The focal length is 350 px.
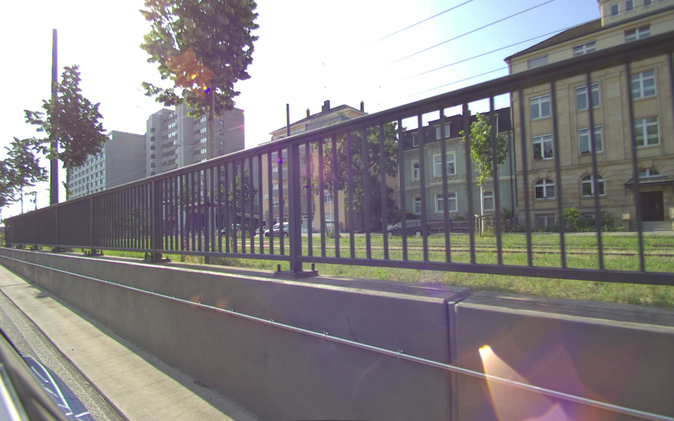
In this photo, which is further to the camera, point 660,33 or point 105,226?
point 105,226

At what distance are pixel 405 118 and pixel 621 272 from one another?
371cm

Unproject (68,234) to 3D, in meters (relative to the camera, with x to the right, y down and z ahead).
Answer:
(-5.20, 0.49, 6.94)

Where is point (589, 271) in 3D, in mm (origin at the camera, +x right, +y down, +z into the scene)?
(2978, 703, 4050)

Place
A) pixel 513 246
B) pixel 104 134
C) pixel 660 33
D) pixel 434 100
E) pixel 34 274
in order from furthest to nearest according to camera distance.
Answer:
pixel 104 134 → pixel 513 246 → pixel 34 274 → pixel 434 100 → pixel 660 33

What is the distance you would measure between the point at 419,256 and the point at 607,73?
5.48m

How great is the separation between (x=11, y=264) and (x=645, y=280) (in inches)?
551

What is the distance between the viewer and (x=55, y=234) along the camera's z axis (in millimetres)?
7583

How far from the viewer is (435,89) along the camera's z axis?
1812mm

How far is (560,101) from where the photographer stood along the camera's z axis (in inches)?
58.5

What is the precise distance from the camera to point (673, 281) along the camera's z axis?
10.6ft

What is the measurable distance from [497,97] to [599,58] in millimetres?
391

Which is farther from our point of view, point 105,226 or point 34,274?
point 34,274

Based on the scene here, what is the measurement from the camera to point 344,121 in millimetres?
2093

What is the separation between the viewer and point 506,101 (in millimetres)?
1658

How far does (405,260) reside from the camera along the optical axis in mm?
6358

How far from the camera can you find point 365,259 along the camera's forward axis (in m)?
7.00

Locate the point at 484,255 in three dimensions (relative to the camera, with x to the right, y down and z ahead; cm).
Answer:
(294, 86, 675)

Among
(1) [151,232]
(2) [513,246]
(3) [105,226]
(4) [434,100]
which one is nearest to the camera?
(4) [434,100]

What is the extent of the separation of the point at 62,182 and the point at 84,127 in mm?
2111

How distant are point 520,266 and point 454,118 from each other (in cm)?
352

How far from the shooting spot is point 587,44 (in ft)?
4.62

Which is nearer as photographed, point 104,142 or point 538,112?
point 538,112
